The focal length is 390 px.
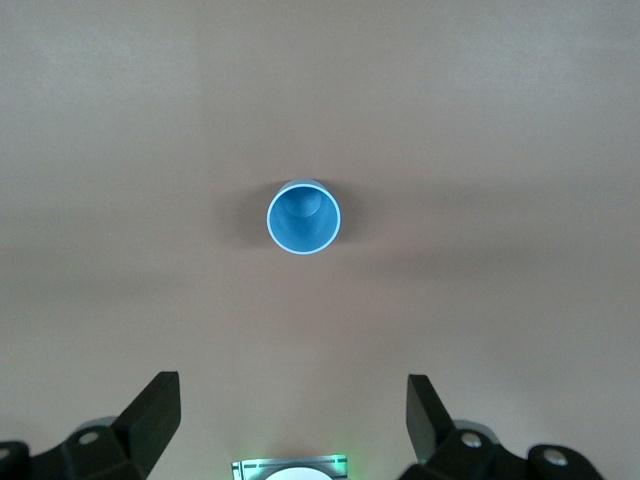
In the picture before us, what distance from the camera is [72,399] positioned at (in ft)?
1.95

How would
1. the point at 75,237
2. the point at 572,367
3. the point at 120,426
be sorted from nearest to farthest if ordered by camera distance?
1. the point at 120,426
2. the point at 75,237
3. the point at 572,367

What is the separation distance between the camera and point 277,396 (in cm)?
61.3

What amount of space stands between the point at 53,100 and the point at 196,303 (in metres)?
0.31

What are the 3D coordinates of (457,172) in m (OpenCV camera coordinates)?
(0.180, -0.092, 0.515)

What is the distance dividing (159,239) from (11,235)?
0.19 metres

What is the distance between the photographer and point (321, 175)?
0.51 meters

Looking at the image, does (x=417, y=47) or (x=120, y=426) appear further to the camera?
(x=417, y=47)

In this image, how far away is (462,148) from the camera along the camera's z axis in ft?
1.66

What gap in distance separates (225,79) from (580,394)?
0.74 meters

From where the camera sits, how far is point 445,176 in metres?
0.52

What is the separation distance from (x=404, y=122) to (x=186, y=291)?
375mm

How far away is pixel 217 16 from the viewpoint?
0.44 metres

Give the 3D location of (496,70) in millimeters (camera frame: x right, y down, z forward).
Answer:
(216, -212, 477)

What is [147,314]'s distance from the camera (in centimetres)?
55.4

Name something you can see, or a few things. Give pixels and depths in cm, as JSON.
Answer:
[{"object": "light-blue cup", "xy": [303, 217], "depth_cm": 52.0}]

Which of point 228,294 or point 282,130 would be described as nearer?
point 282,130

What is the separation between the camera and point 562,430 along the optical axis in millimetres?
672
